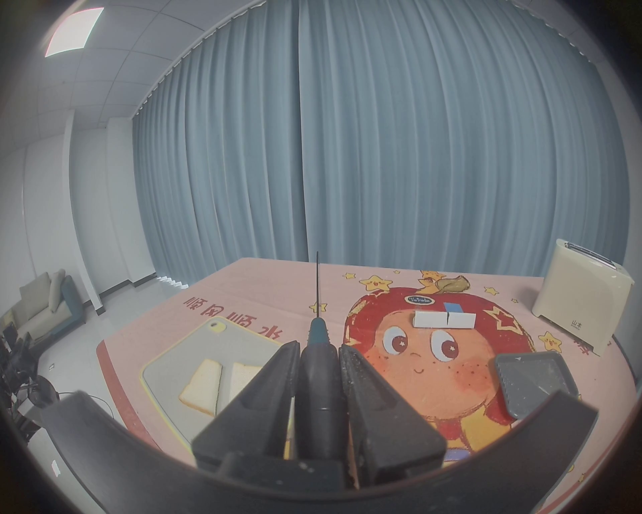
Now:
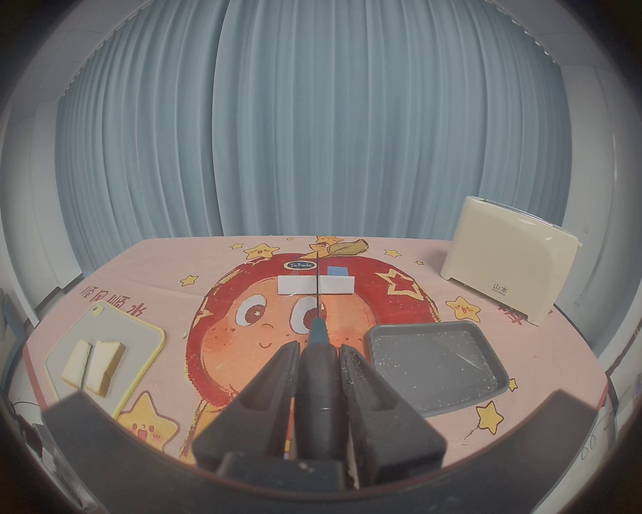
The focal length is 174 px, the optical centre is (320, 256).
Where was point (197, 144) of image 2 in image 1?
[287, 171]
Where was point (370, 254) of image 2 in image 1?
[474, 292]
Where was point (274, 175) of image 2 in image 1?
[360, 204]
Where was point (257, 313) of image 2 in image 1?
[402, 343]
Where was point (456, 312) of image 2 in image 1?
[546, 345]
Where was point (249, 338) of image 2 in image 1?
[404, 365]
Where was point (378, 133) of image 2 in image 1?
[460, 164]
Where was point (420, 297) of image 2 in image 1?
[520, 332]
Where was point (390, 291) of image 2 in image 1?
[498, 327]
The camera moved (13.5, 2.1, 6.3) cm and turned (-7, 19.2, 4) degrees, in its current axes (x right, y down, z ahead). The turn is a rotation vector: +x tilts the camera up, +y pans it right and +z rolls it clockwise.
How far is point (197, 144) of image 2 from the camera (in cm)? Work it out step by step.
In image 1: (287, 171)
Lens distortion: too large to triangulate
Depth by eye ≈ 71.5 cm
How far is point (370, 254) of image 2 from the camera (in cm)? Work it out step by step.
In image 1: (474, 292)
Lens distortion: too large to triangulate
Depth by eye ≈ 39.0 cm
